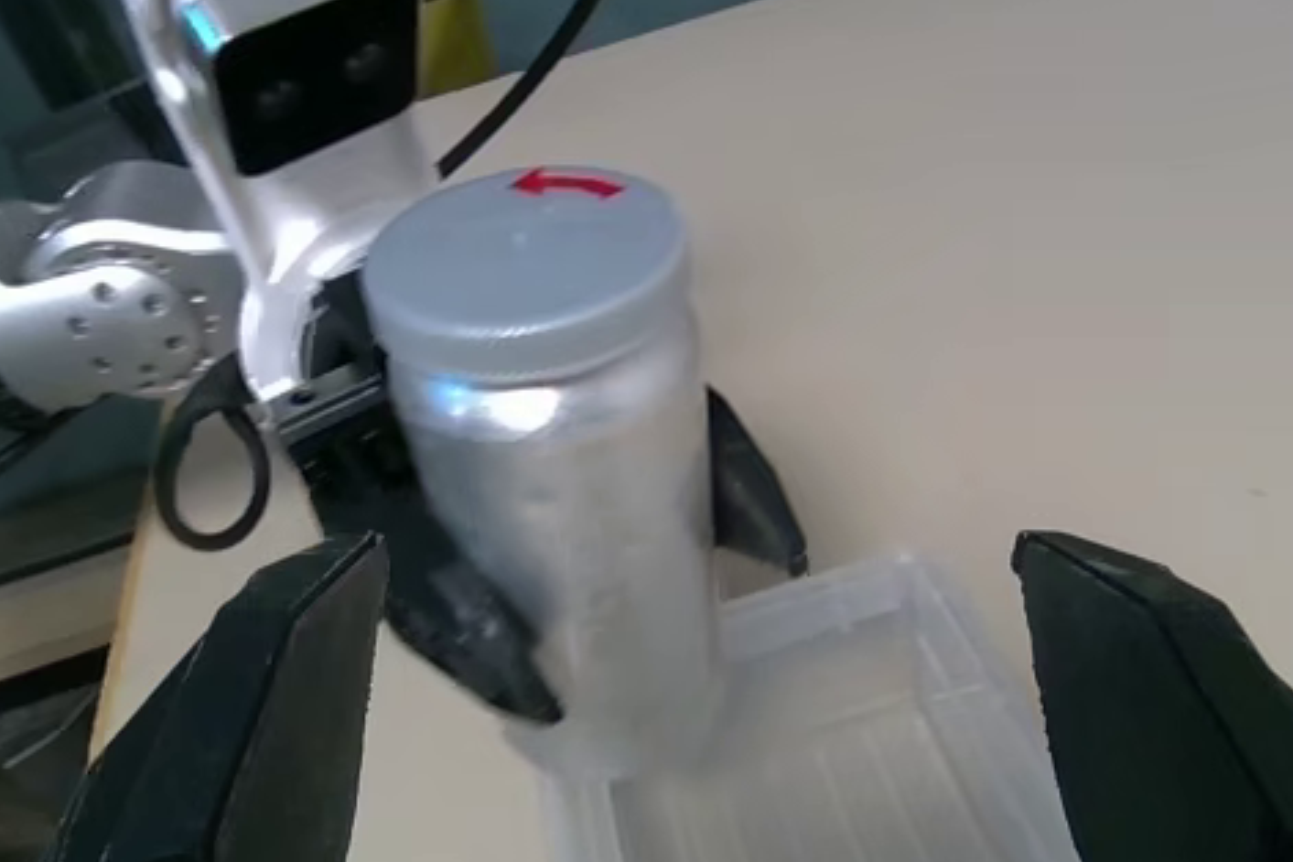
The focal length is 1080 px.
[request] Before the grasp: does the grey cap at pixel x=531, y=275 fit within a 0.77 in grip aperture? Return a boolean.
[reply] false
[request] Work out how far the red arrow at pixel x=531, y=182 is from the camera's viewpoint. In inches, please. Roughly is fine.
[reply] approximately 7 in
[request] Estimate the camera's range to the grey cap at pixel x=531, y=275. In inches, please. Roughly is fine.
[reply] approximately 6 in
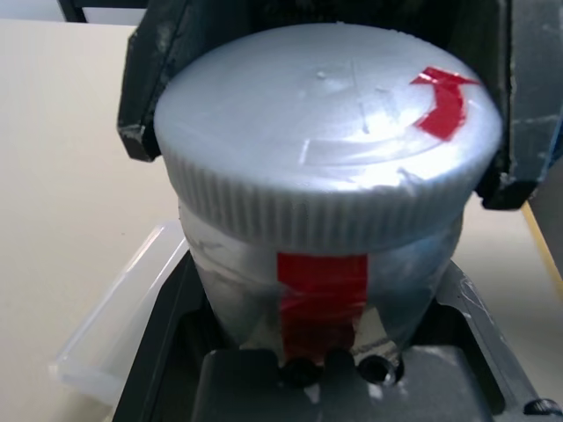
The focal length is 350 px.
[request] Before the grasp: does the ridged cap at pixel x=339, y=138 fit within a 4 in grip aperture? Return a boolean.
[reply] true
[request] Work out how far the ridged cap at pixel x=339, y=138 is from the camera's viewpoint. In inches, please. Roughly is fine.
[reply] approximately 2 in
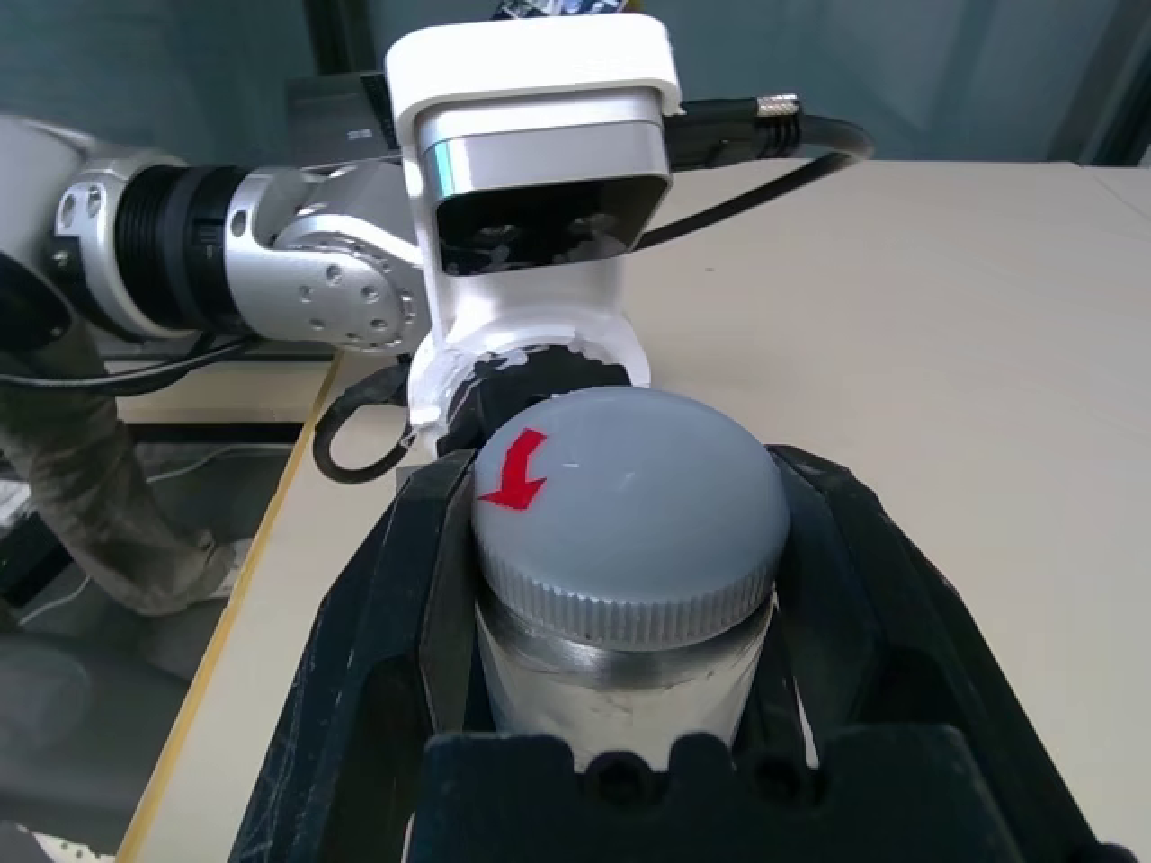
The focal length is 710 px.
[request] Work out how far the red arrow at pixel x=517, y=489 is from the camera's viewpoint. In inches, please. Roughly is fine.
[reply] approximately 4 in
